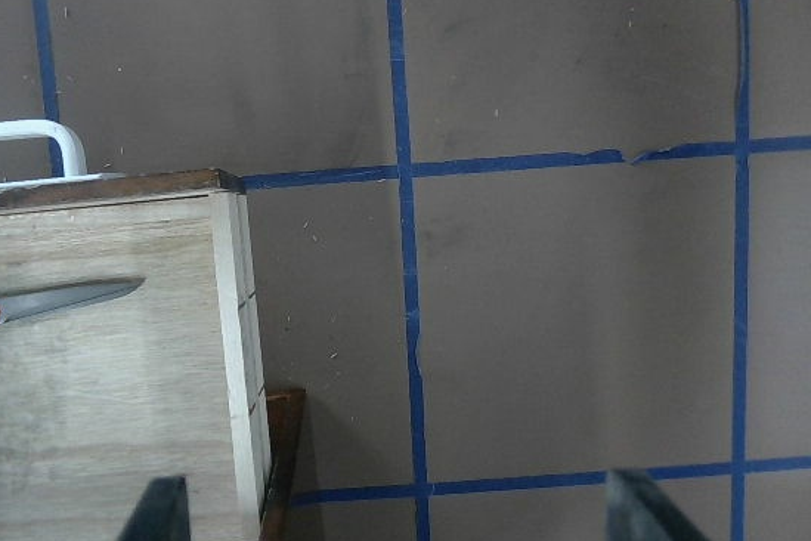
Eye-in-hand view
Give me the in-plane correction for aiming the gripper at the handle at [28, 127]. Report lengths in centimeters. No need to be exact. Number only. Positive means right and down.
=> (-17, -9)
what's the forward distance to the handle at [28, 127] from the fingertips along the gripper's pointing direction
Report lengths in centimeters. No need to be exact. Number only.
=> 18
